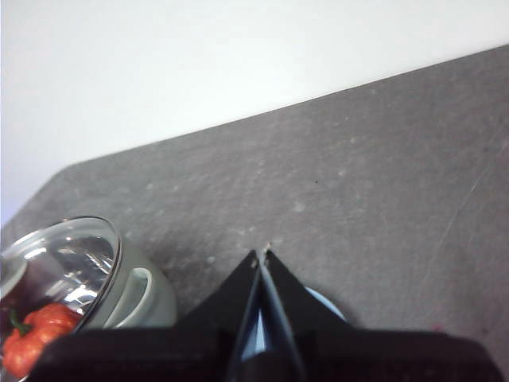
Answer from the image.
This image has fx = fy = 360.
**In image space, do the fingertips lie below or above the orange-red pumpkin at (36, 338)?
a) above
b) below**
a) above

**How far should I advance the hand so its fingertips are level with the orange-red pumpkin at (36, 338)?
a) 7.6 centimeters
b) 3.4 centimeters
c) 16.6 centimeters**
c) 16.6 centimeters

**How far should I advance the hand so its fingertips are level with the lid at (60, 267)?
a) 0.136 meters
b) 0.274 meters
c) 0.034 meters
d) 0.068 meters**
b) 0.274 meters

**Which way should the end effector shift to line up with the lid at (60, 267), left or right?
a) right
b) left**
b) left

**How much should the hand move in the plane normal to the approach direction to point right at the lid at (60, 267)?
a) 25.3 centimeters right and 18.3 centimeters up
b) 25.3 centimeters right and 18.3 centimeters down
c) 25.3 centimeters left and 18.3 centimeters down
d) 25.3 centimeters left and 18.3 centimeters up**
c) 25.3 centimeters left and 18.3 centimeters down

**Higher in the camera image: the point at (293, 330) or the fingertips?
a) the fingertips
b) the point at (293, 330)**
a) the fingertips

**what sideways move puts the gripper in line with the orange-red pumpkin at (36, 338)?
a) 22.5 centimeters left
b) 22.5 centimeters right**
a) 22.5 centimeters left

